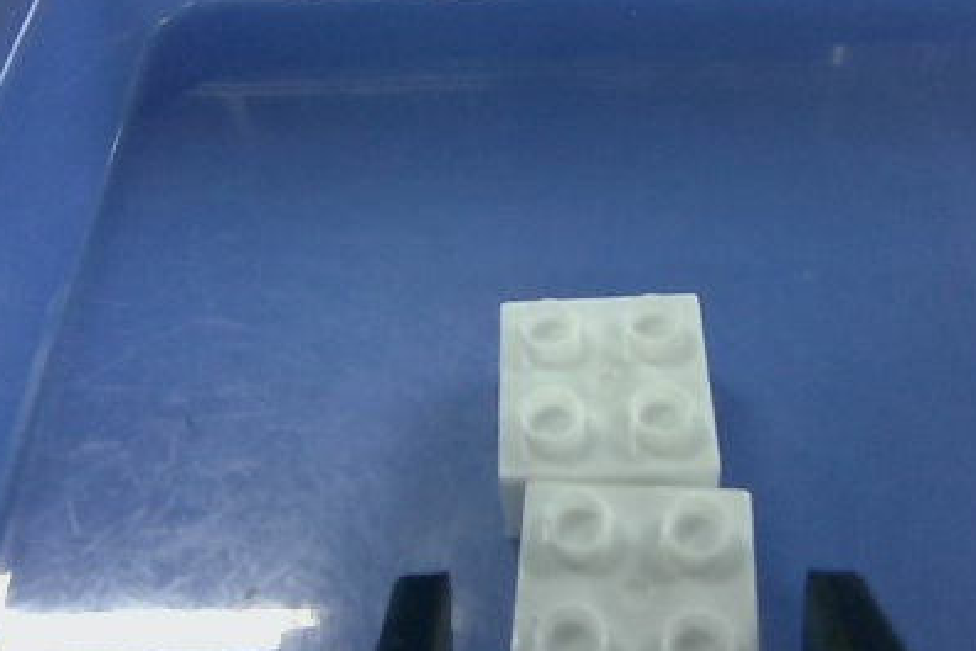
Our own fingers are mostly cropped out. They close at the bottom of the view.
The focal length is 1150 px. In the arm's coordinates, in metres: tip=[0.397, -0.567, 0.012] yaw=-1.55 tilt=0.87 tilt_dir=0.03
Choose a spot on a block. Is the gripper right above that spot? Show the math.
Block: at (632, 642)
Where the gripper would land: (626, 637)
Offset right in the picture ≈ 0.000 m
Offset up in the picture ≈ -0.007 m
Picture right, in the arm's axes = (cos(yaw), sin(yaw)) = (cos(-1.55), sin(-1.55)) = (0.021, -1.000)
Picture up, in the arm's axes = (-sin(yaw), cos(yaw)) = (1.000, 0.021)
Move = offset right × picture right + offset up × picture up = 0.000 × (0.021, -1.000) + (-0.007) × (1.000, 0.021) = (-0.007, 0.000) m
Goal = tip + move = (0.397, -0.567) + (-0.007, 0.000) = (0.390, -0.567) m
Length of the move = √((-0.007)² + 0.000²) = 0.007 m
Lined up (within 0.02 m)? 0.007 < 0.02, so yes
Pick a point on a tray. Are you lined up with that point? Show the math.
Tray: at (950, 90)
Where the gripper would land: (626, 637)
Offset right in the picture ≈ 0.075 m
Offset up in the picture ≈ 0.118 m
Picture right, in the arm's axes = (cos(yaw), sin(yaw)) = (cos(-1.55), sin(-1.55)) = (0.021, -1.000)
Picture up, in the arm's axes = (-sin(yaw), cos(yaw)) = (1.000, 0.021)
Move = offset right × picture right + offset up × picture up = 0.075 × (0.021, -1.000) + 0.118 × (1.000, 0.021) = (0.120, -0.073) m
Goal = tip + move = (0.397, -0.567) + (0.120, -0.073) = (0.517, -0.640) m
Length of the move = √(0.120² + (-0.073)²) = 0.140 m
Lined up (within 0.02 m)? 0.140 ≥ 0.02, so no
